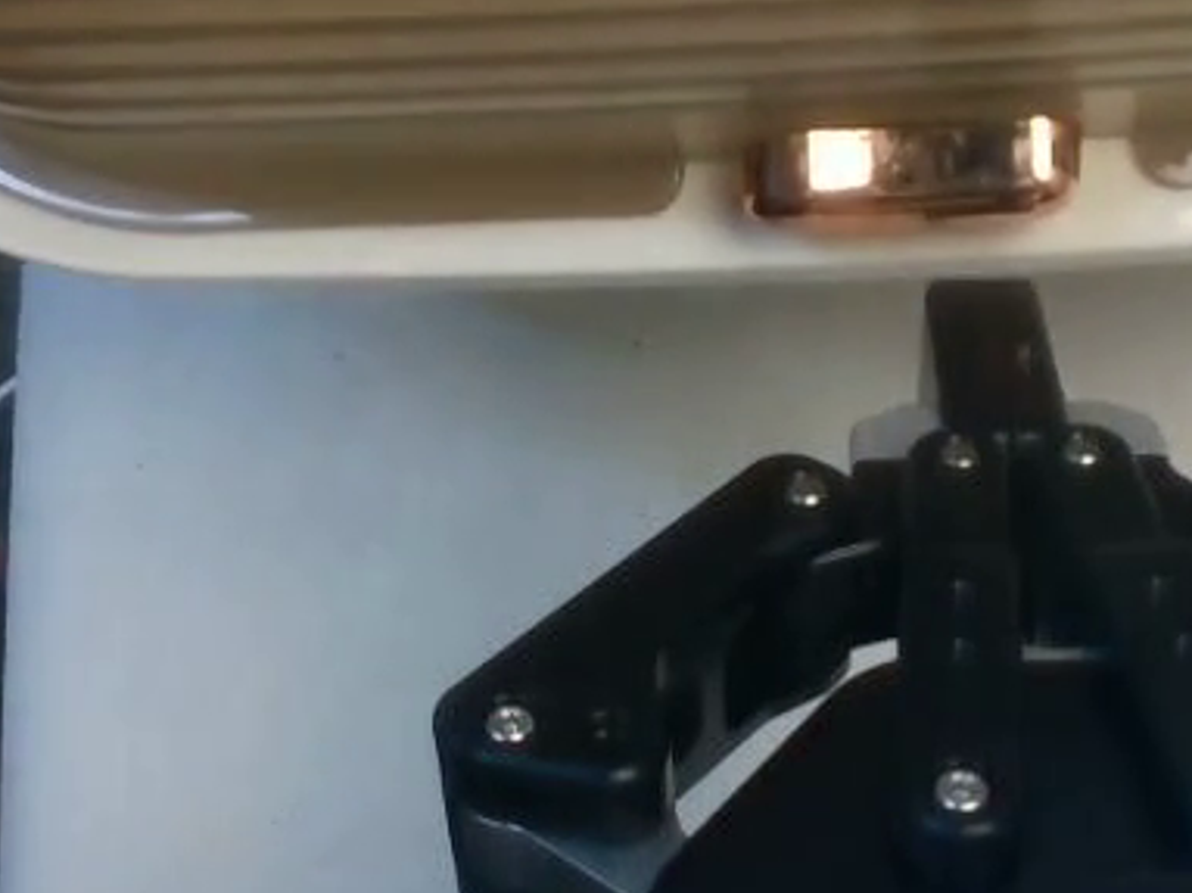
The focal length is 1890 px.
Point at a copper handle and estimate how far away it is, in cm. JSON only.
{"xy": [907, 169], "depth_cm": 23.9}
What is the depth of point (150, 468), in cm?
42.1
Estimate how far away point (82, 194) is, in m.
0.266
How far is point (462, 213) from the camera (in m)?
0.263
